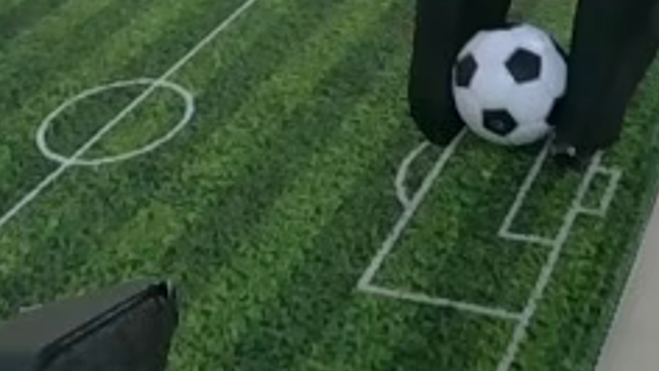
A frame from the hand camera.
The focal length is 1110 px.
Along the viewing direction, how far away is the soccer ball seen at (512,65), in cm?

20.4 centimetres

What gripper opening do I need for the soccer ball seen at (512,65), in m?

0.021 metres

